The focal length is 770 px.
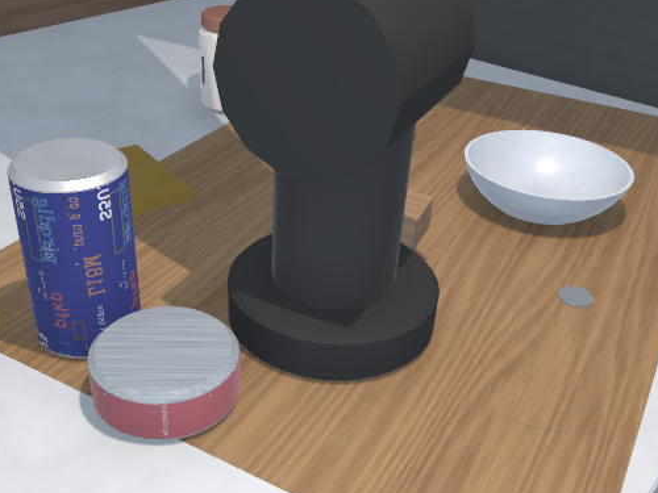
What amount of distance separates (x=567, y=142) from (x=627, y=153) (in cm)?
11.7

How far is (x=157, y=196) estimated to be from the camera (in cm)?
63.5

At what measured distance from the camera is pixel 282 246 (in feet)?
1.537

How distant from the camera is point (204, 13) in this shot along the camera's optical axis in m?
0.782

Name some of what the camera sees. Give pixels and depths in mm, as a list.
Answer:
- coin (575, 296): 559 mm
- can (165, 372): 411 mm
- bowl (546, 175): 710 mm

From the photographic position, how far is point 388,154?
0.425m

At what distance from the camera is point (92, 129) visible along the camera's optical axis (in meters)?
0.770

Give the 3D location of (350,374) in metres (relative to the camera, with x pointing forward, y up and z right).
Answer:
(0.460, -0.076, 0.013)

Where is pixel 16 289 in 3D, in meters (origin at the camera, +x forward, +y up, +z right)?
(0.527, -0.030, -0.218)

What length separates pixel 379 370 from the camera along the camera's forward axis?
466 millimetres

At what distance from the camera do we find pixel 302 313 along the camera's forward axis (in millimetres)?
465

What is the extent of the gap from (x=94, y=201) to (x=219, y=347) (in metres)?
0.106

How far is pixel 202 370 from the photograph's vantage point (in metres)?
0.415
